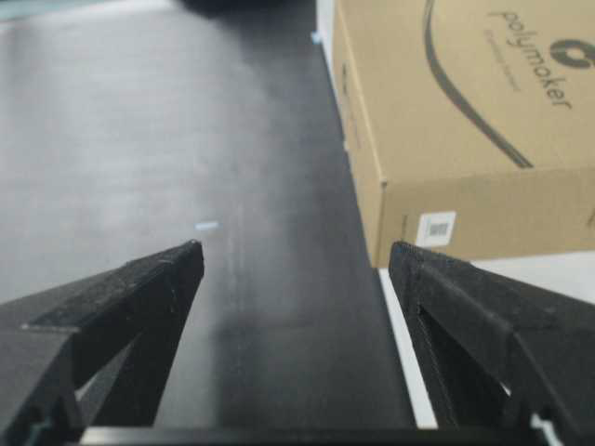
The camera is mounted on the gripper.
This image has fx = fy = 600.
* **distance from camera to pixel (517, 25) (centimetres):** 41.5
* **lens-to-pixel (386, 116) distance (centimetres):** 35.8
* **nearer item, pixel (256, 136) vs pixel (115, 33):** pixel (256, 136)
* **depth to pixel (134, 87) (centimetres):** 61.5
